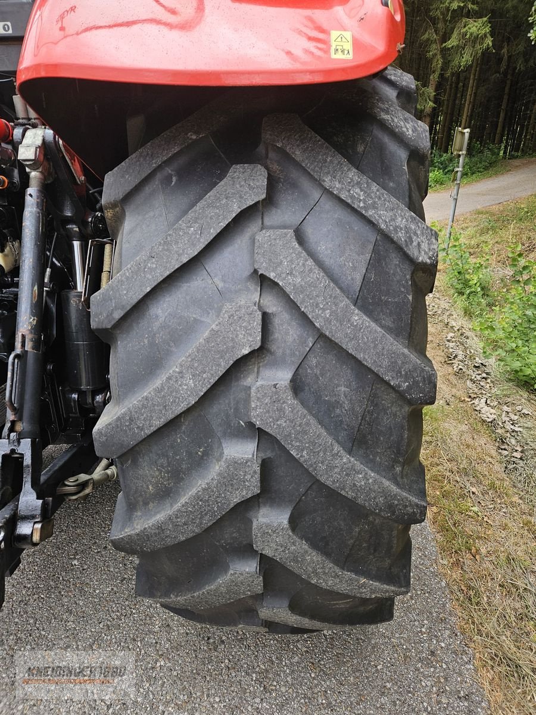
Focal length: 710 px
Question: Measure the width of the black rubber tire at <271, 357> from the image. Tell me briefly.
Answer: 2.1 feet wide.

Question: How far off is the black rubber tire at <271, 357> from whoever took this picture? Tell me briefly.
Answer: Maybe 4.4 feet.

